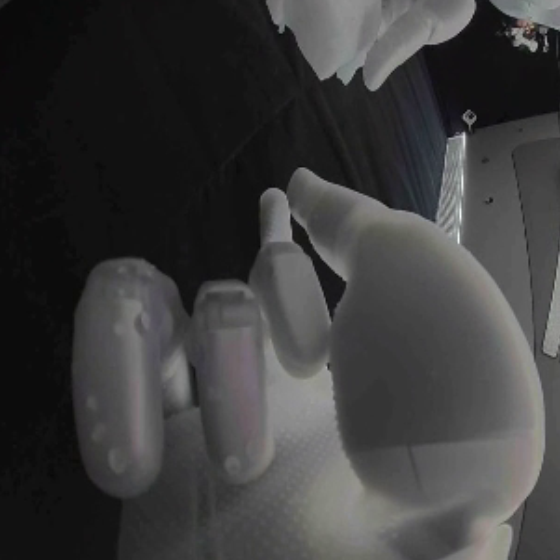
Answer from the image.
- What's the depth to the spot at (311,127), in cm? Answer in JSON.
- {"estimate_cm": 89.7}
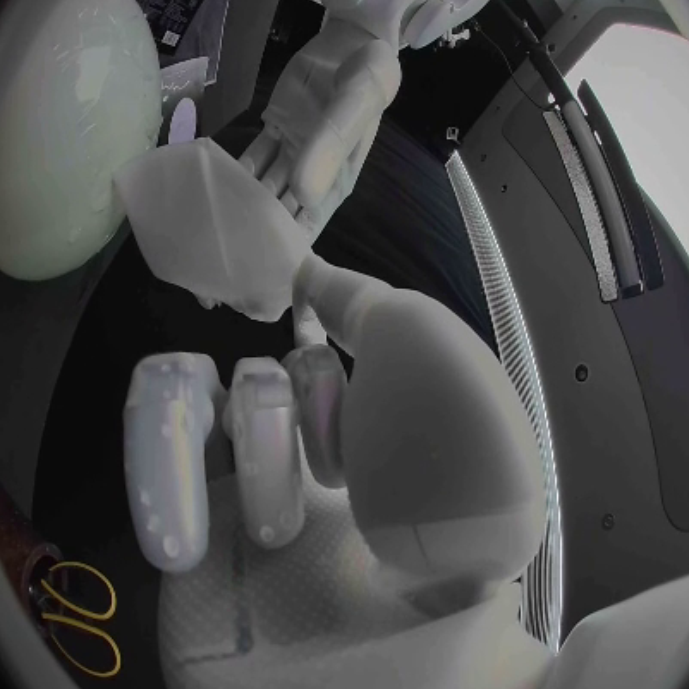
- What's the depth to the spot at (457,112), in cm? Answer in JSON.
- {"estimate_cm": 232.5}
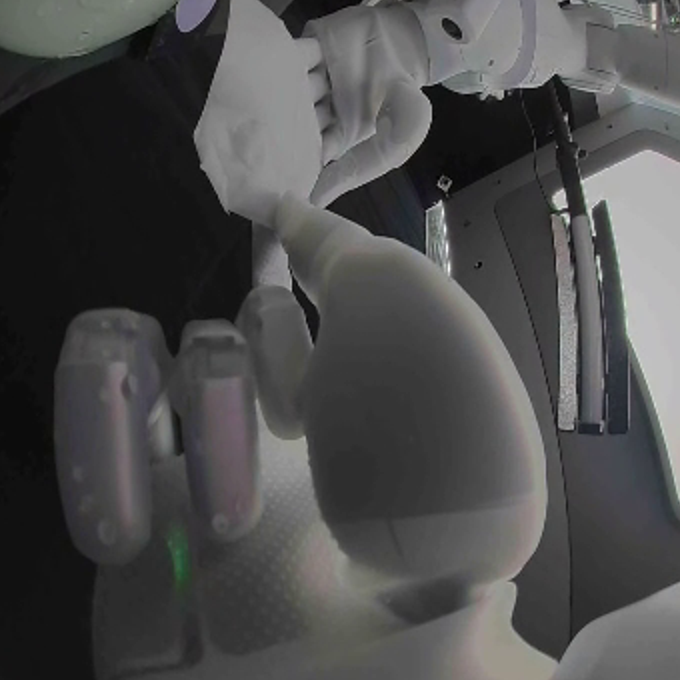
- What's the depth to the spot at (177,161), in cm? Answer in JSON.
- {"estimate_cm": 60.0}
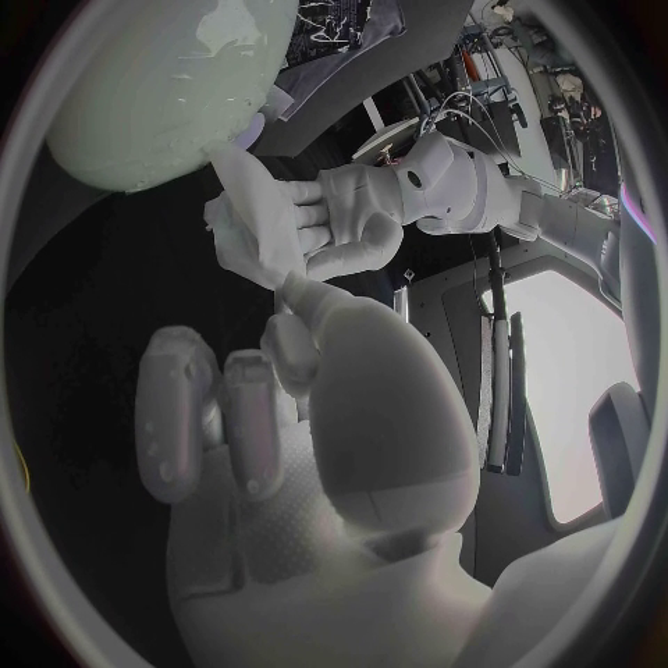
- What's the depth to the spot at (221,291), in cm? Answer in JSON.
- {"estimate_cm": 62.7}
